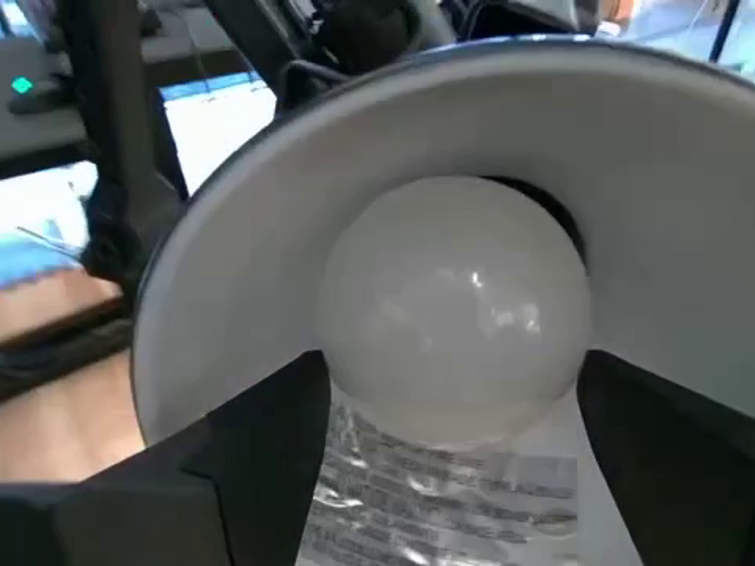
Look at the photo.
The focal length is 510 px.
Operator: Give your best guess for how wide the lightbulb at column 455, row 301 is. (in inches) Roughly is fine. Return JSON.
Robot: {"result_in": 2}
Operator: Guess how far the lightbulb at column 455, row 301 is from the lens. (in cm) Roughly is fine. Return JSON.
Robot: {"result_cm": 10}
